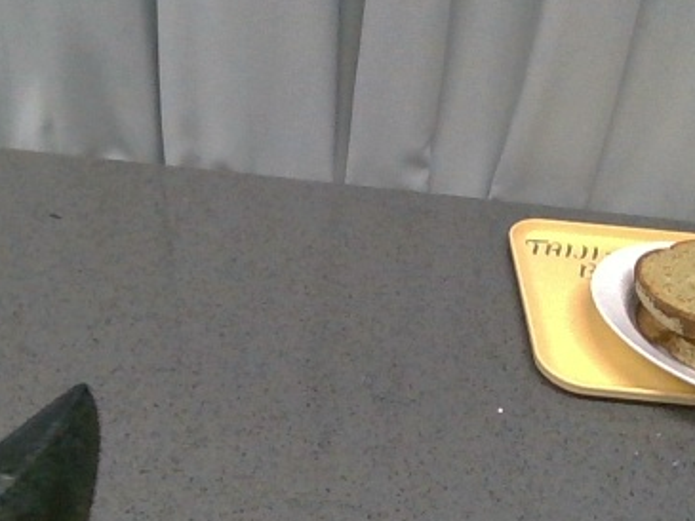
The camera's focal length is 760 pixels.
Measured from the camera, pixel (237, 255) is 0.640 m away.
The camera depth at pixel (454, 493) is 0.434 m.
Of pixel (65, 502) and pixel (301, 198), the lower depth value goes to pixel (65, 502).
Looking through the camera, pixel (463, 367) is about 0.535 m away.
Between pixel (25, 50) and pixel (480, 426), the one that lies farther from the camera is pixel (25, 50).
Going straight from pixel (480, 426) to pixel (25, 50) covers 0.569 m.
